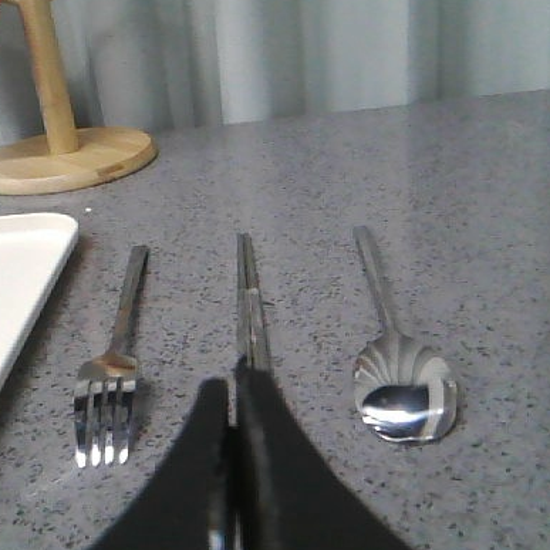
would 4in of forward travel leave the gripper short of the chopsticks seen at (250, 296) Yes.
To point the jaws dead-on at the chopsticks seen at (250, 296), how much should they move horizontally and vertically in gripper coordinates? 0.3in to the right and 3.1in down.
